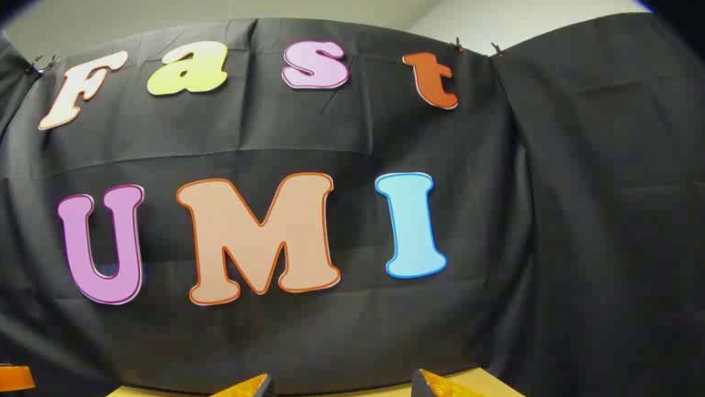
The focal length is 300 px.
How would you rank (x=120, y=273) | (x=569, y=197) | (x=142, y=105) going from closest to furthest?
(x=120, y=273)
(x=142, y=105)
(x=569, y=197)

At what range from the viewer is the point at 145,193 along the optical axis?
526mm

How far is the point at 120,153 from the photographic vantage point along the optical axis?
52.8cm

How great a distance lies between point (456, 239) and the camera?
704 mm

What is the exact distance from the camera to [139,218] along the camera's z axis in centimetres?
51.0

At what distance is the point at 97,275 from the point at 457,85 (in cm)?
120.7

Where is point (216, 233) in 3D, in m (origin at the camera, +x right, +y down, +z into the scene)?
(-0.279, 0.073, 0.551)

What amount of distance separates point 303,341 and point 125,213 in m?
0.52

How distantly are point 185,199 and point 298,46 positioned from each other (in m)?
0.61

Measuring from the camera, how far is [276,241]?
584 mm

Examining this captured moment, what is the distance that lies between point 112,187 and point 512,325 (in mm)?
1163

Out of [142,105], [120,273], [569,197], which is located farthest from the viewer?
[569,197]

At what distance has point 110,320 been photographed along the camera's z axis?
445 mm

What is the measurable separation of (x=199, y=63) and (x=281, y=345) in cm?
86.4

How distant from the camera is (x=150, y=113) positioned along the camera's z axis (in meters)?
0.58

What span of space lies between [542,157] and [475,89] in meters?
0.34

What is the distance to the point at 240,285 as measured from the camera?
547 millimetres

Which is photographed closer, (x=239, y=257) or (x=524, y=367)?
(x=239, y=257)

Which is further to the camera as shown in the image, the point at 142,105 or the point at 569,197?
the point at 569,197

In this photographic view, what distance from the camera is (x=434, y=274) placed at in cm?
67.1

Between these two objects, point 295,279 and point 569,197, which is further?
point 569,197

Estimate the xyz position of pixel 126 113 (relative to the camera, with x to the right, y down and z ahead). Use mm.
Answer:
(-565, -291, 557)

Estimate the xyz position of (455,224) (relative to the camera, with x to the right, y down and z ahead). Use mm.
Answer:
(264, 67, 715)
